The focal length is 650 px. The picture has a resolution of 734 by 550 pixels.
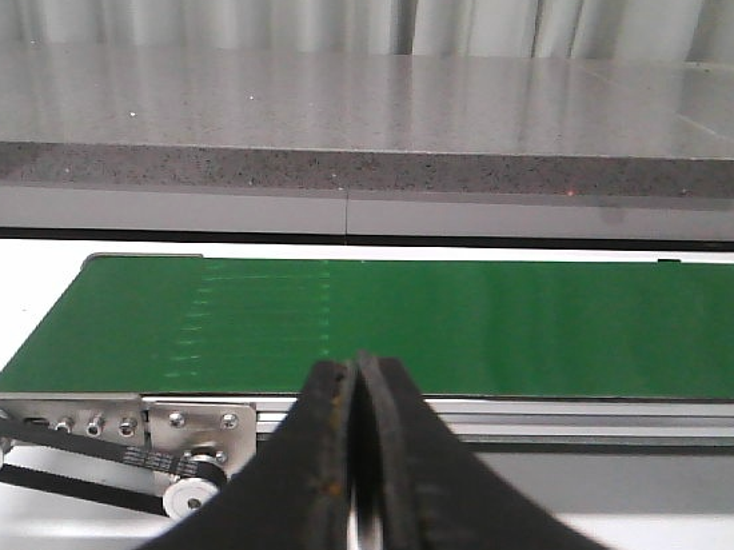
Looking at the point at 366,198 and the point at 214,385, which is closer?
the point at 214,385

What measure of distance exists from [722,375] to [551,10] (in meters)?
0.882

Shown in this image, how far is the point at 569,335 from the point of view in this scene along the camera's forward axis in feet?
1.202

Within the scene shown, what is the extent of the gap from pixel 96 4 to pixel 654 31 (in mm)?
907

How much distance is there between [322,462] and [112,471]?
0.920 ft

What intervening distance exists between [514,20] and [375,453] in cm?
107.6

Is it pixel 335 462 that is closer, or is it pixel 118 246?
pixel 335 462

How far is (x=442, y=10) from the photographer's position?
1039 millimetres

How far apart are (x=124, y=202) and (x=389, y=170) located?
0.252m

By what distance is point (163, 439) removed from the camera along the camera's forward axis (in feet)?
1.014

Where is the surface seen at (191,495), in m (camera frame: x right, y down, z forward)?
(-0.078, 0.098, 0.296)

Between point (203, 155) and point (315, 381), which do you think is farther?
point (203, 155)

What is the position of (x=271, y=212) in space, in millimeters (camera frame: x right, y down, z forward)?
(-92, -60, 625)

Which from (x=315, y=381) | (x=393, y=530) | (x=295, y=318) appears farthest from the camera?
(x=295, y=318)

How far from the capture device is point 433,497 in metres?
0.075

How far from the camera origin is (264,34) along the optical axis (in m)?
1.050

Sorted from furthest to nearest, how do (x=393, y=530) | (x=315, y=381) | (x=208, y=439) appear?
(x=208, y=439) > (x=315, y=381) > (x=393, y=530)

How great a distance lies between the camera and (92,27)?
3.365 feet

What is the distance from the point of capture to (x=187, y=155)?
1.926 feet

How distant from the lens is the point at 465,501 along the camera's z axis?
7.4 cm

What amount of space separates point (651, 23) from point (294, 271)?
94.1cm

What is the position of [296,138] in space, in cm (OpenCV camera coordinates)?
(-6.7, -13.1, 61.9)

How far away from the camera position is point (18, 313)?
1.654ft
